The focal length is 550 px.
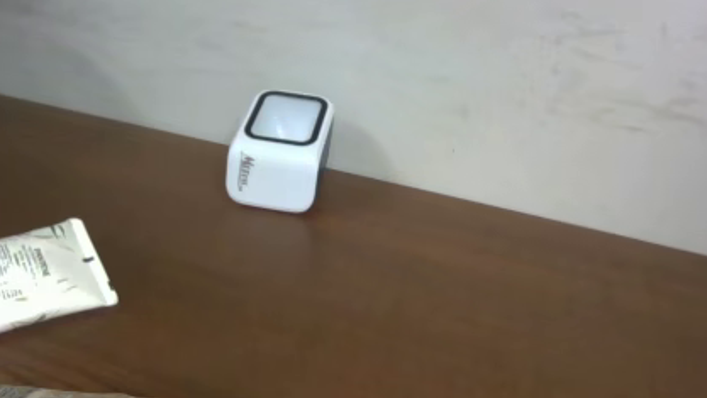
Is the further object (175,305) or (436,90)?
(436,90)

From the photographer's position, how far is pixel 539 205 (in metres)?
0.616

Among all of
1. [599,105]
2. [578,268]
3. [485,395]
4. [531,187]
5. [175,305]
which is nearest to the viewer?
[485,395]

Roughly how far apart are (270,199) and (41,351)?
0.257m

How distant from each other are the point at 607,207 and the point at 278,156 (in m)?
0.354

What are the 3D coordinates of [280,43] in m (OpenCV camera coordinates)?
(-0.083, -0.177, 0.634)

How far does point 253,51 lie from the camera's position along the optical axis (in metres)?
0.648

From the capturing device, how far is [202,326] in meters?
0.380

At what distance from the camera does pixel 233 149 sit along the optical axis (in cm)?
53.8

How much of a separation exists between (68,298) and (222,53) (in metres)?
0.383

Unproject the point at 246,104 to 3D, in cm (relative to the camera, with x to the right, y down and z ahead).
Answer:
(-13.1, -11.5, 67.6)

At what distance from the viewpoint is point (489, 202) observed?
63.1 cm

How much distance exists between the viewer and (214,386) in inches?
12.98

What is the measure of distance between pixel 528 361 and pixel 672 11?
1.168 feet

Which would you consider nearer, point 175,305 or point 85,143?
point 175,305

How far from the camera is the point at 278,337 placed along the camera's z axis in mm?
379

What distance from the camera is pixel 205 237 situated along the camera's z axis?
488 millimetres

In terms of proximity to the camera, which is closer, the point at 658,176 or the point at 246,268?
the point at 246,268

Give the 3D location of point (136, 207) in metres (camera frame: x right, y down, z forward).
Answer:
(-0.209, 0.008, 0.525)

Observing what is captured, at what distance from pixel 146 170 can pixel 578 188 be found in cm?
47.2

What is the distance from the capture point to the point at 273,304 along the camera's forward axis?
41.3 centimetres

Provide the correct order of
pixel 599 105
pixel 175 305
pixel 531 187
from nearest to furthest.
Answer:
1. pixel 175 305
2. pixel 599 105
3. pixel 531 187

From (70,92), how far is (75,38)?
0.076 metres
